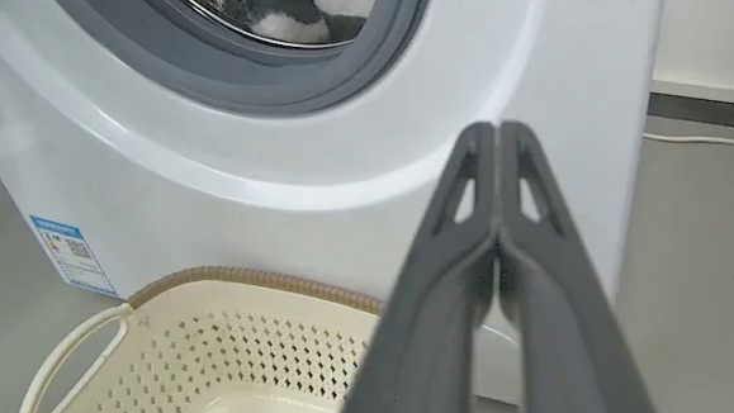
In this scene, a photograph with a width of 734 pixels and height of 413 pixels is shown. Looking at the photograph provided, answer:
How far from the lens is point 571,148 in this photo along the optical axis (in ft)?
1.265

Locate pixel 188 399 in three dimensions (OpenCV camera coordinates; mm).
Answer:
(-163, 180, 646)

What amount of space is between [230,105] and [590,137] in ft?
0.939

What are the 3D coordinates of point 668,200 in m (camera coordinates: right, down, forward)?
(0.396, -0.007, 0.770)

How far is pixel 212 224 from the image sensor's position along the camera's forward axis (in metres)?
0.579

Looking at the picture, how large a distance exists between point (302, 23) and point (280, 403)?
35.7 cm

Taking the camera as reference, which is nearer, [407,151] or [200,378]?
[407,151]

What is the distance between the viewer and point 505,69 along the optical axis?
0.388m

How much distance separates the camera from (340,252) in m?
0.532

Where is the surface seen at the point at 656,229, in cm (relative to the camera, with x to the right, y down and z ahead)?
(36.3, 3.0, 74.3)

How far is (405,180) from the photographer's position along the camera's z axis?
46.8 cm

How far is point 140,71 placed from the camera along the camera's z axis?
1.783 feet

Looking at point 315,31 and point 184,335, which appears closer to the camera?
point 315,31

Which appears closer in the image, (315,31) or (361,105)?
(361,105)

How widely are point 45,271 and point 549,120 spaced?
2.362 feet

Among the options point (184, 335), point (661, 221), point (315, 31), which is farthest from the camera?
point (661, 221)

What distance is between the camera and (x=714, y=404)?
58.3 cm

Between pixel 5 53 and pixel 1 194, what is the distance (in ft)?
1.555

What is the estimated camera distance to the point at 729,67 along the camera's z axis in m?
0.779

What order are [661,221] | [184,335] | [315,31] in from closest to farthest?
[315,31], [184,335], [661,221]

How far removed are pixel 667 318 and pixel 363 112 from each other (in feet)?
1.426

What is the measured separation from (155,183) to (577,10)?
0.397 m

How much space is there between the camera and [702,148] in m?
0.816
